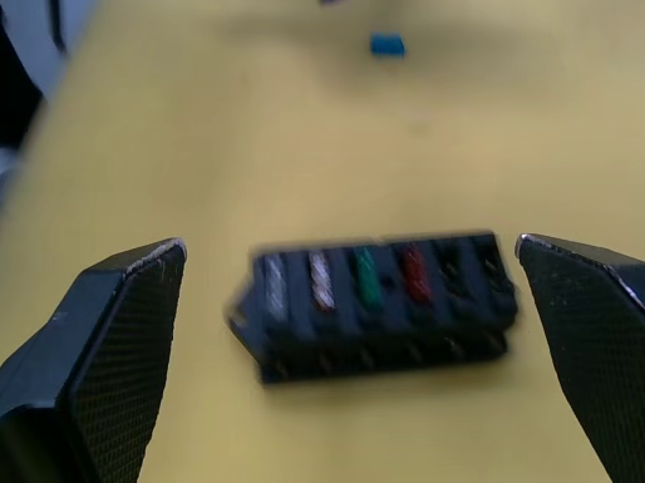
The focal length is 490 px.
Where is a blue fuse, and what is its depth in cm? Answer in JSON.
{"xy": [385, 43], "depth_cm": 26.6}
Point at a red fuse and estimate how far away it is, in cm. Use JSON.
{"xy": [418, 290], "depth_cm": 16.4}
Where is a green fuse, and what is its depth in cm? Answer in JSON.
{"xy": [365, 267], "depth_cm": 16.9}
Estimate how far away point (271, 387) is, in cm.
17.6
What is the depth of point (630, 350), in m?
0.07
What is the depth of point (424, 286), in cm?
16.6
